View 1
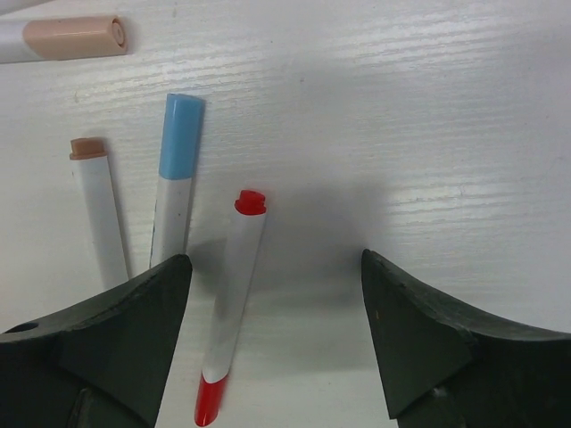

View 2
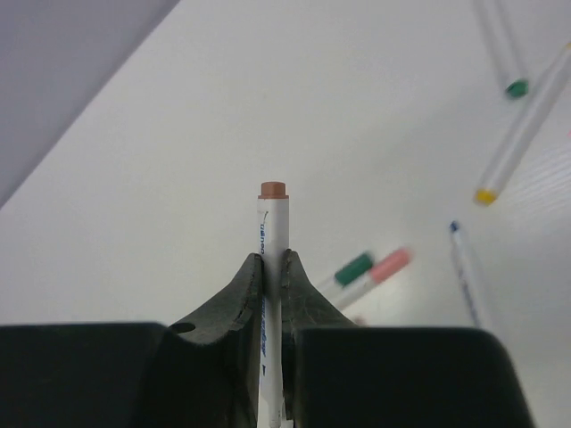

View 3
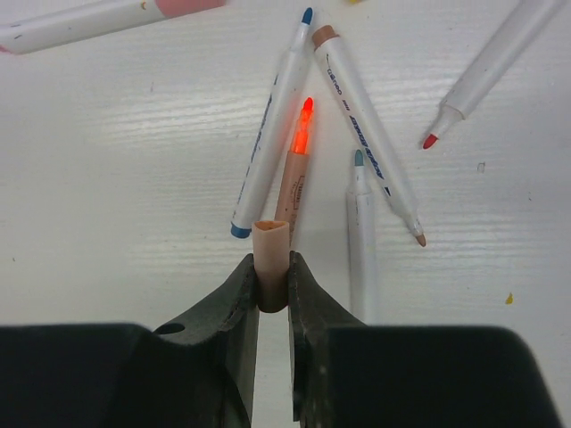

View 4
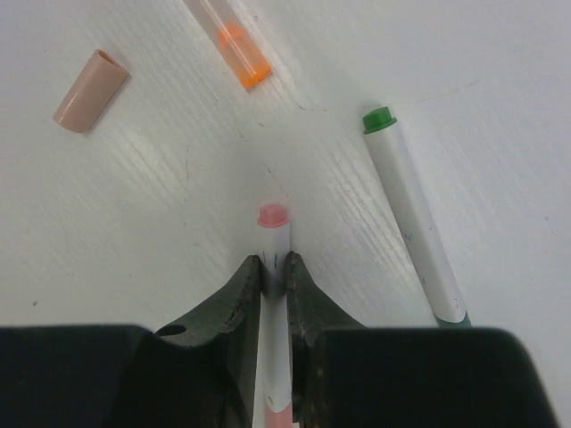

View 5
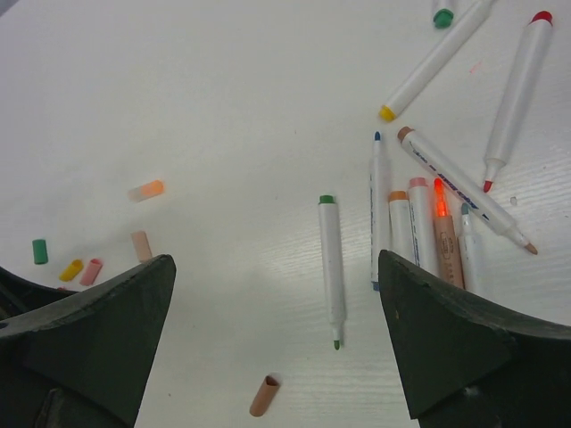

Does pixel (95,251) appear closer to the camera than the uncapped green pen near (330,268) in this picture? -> No
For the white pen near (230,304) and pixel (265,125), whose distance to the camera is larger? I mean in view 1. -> My answer is the white pen near (230,304).
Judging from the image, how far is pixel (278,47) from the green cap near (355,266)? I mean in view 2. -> 9 inches or so.
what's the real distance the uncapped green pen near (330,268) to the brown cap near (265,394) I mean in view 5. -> Roughly 4 inches in a straight line.
